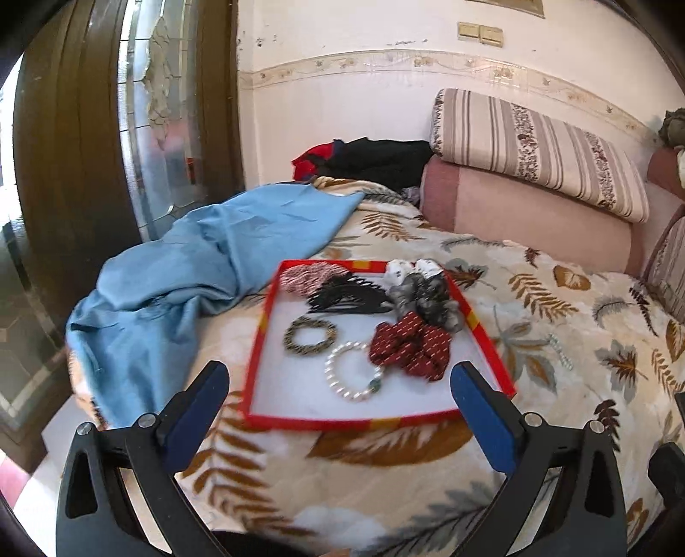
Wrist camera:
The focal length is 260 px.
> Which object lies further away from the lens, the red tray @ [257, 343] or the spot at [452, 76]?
the spot at [452, 76]
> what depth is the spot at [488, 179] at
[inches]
~23.3in
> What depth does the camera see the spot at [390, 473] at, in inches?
~7.0in
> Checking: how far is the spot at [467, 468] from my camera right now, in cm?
~17.2cm
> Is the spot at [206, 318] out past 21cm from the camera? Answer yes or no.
yes
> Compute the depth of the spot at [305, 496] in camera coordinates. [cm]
~16.5cm
